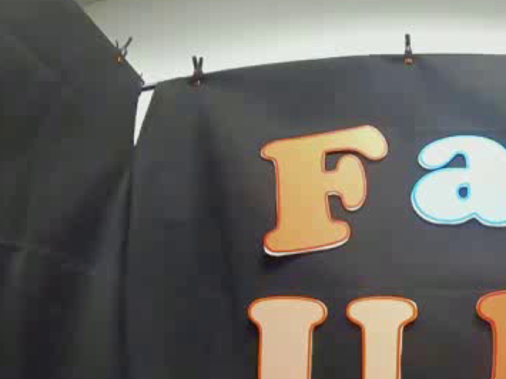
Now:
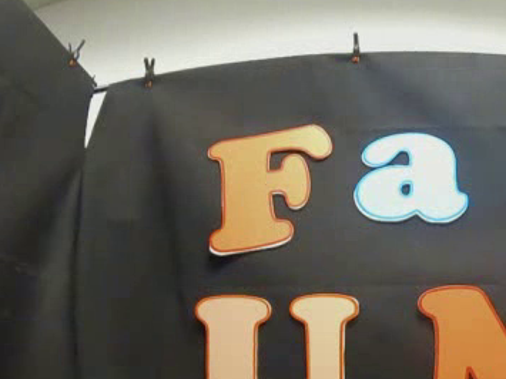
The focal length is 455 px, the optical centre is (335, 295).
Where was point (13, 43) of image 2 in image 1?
[61, 38]
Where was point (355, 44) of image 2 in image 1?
[407, 46]
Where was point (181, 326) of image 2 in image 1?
[234, 327]
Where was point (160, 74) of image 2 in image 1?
[209, 73]
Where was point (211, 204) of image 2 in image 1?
[265, 204]
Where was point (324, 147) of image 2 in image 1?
[379, 148]
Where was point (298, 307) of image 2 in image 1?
[355, 309]
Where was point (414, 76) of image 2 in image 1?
[467, 78]
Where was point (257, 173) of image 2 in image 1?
[312, 173]
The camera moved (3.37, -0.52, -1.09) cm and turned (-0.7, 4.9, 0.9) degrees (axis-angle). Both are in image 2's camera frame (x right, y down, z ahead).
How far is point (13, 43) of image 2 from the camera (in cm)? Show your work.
Same point in image 1: (61, 38)
Lens distortion: too large to triangulate
Depth by eye ≈ 52.1 cm
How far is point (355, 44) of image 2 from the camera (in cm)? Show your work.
Same point in image 1: (407, 46)
Lens distortion: too large to triangulate
Depth by eye ≈ 91.4 cm
